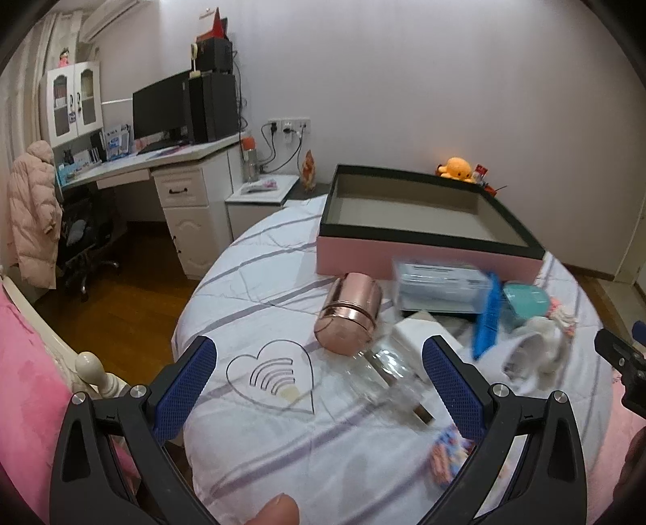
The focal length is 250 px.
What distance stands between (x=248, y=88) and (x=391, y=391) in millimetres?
1537

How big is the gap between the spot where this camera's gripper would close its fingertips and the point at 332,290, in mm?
76

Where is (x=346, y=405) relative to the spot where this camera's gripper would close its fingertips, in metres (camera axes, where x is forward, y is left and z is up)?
(0.022, -0.020, -0.062)

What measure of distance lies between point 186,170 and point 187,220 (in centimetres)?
26.1

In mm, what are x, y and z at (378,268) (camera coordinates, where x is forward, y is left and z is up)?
(254, -64, -3)

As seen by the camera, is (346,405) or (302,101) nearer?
(346,405)

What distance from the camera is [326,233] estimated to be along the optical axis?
0.241m

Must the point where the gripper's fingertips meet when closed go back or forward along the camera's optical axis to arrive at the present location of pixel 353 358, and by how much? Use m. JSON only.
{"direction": "forward", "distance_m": 0.052}

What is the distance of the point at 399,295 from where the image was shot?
0.654 ft

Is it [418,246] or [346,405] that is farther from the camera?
[418,246]

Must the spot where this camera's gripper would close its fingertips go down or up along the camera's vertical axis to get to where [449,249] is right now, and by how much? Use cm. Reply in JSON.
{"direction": "up", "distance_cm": 5.2}

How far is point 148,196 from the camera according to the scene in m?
1.668

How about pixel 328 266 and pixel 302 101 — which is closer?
pixel 328 266

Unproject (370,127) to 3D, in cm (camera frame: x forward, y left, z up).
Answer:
(118.8, -29.3, 75.9)

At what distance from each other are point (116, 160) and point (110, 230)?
20.43 inches

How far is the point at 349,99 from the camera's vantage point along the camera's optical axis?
1111 mm

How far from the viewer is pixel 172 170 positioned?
0.924 metres

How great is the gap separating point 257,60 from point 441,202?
1.324 metres

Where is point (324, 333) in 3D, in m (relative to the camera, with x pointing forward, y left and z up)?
(0.179, -0.006, -0.049)

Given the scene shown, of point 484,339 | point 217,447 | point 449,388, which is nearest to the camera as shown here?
point 449,388

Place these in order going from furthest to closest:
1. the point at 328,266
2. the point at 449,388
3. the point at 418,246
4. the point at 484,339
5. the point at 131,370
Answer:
the point at 131,370
the point at 328,266
the point at 418,246
the point at 484,339
the point at 449,388

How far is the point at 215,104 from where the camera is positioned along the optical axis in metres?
0.958

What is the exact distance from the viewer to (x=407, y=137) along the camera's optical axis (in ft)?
3.889

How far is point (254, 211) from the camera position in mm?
1181

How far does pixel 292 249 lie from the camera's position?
0.996ft

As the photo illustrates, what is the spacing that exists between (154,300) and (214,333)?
4.279ft

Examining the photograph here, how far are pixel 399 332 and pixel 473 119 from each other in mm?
1476
